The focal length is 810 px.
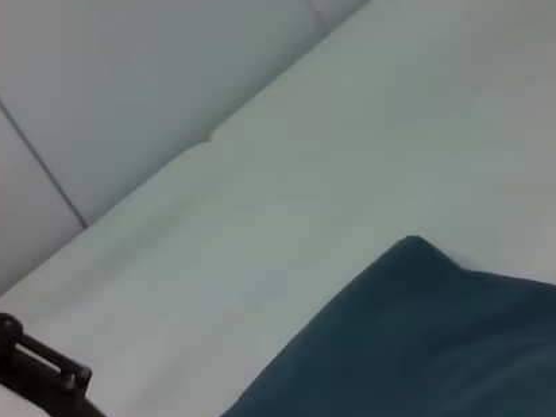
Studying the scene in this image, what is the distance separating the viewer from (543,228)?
0.50 meters

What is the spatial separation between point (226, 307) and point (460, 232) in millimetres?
175

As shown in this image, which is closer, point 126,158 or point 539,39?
point 539,39

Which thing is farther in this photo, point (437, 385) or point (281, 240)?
point (281, 240)

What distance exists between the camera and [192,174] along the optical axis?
32.73 inches

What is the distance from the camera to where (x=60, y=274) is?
0.79m

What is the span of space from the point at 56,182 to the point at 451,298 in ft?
1.63

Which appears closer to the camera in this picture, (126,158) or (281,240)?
(281,240)

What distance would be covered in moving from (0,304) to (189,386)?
33.7cm

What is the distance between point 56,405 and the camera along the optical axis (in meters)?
0.36

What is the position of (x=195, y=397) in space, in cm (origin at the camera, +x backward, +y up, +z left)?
(-52.3, -11.9, 5.2)

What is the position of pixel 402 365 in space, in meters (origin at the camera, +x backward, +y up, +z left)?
(-0.457, -0.086, -0.068)

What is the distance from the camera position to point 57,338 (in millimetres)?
682

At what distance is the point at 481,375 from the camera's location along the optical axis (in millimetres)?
424

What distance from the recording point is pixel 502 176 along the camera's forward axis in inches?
22.11

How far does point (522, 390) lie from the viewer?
15.91 inches

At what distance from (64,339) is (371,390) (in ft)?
1.04

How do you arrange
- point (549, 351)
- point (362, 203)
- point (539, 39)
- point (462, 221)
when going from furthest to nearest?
point (539, 39) > point (362, 203) > point (462, 221) > point (549, 351)

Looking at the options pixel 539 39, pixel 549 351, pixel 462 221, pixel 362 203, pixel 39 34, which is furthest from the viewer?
pixel 39 34

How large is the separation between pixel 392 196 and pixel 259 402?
197 millimetres

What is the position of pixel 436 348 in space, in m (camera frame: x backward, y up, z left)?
(-0.455, -0.076, -0.086)

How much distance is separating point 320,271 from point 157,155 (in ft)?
1.23

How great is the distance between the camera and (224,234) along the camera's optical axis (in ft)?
2.25
